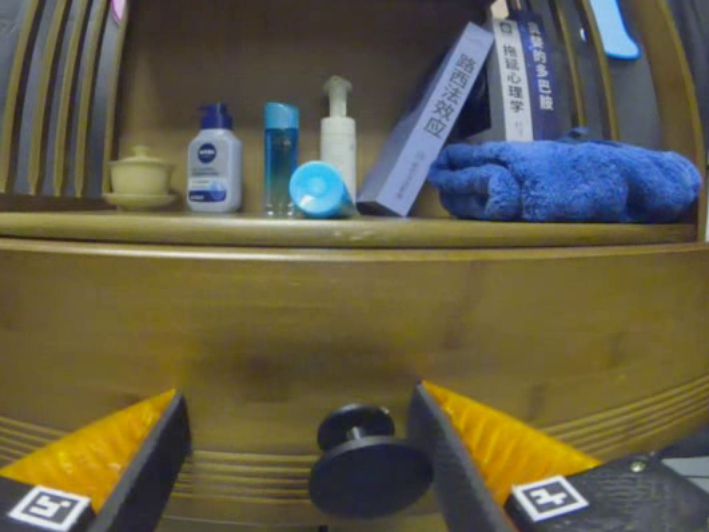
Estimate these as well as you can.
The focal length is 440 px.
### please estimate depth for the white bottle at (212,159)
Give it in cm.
Approximately 44 centimetres

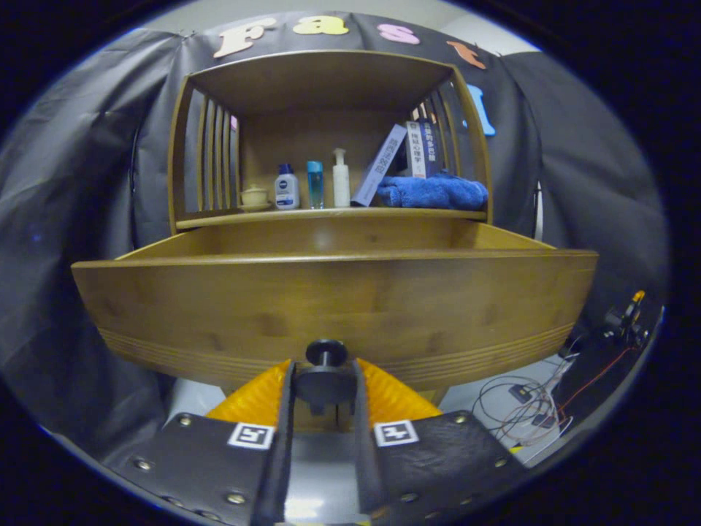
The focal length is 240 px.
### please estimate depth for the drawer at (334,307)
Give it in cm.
Approximately 15 centimetres

